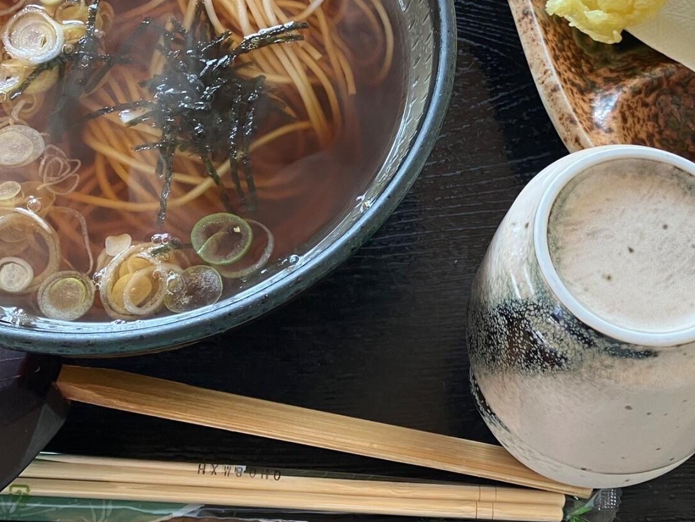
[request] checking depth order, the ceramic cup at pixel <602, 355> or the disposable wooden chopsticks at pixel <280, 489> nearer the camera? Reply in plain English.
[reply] Looking at the ceramic cup at pixel <602, 355> and the disposable wooden chopsticks at pixel <280, 489>, what sits nearer the lens is the ceramic cup.
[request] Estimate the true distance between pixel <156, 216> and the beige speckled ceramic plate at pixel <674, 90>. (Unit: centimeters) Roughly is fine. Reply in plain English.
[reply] The segment joining pixel <156, 216> and the beige speckled ceramic plate at pixel <674, 90> has a length of 18cm.
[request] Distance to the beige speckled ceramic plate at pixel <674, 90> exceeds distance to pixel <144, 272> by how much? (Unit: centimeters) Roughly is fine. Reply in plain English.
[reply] Along the viewing axis, the beige speckled ceramic plate at pixel <674, 90> lies beyond pixel <144, 272> by 6cm.
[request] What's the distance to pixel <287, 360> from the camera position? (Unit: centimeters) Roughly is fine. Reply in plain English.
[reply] The depth at pixel <287, 360> is 36cm.
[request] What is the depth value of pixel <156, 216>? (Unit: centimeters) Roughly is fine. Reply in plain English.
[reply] In this image, the depth of pixel <156, 216> is roughly 38cm.
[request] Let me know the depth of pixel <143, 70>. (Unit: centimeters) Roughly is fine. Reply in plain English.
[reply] Pixel <143, 70> appears at a camera distance of 40cm.
